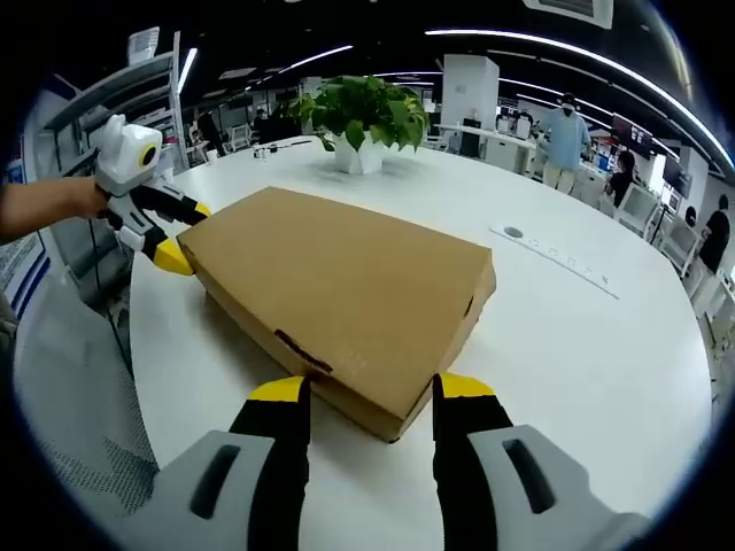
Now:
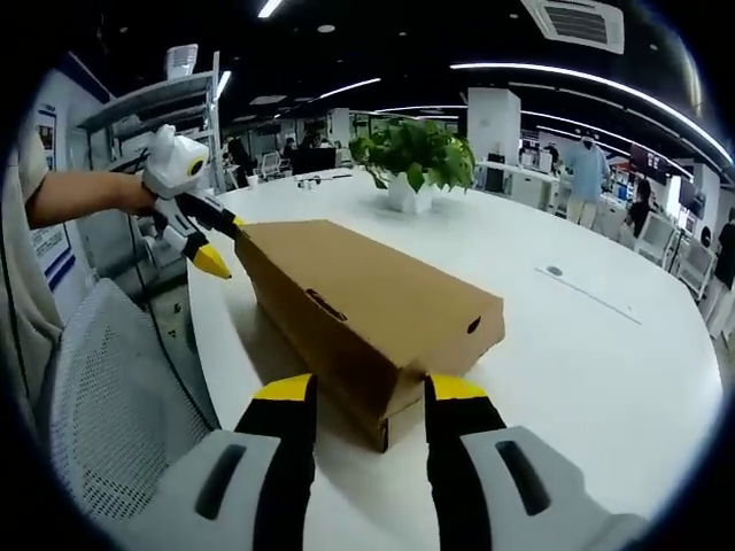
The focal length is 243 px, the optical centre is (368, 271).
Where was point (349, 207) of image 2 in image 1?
[296, 172]
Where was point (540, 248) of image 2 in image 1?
[501, 208]
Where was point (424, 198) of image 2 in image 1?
[372, 158]
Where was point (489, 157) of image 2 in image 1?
[464, 122]
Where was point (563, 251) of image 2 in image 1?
[529, 213]
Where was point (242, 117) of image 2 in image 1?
[213, 92]
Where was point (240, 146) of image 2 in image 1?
[210, 121]
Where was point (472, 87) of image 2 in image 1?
[448, 54]
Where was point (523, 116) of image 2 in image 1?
[501, 83]
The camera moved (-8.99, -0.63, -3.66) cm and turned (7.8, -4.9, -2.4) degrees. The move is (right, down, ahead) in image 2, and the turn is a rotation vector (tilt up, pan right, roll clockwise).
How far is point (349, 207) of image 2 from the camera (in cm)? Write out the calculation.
Same point in image 1: (296, 172)
Lens distortion: too large to triangulate
Depth by eye ≈ 78.5 cm
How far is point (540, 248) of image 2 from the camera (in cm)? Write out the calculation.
Same point in image 1: (501, 208)
Lens distortion: too large to triangulate
Depth by eye ≈ 50.7 cm
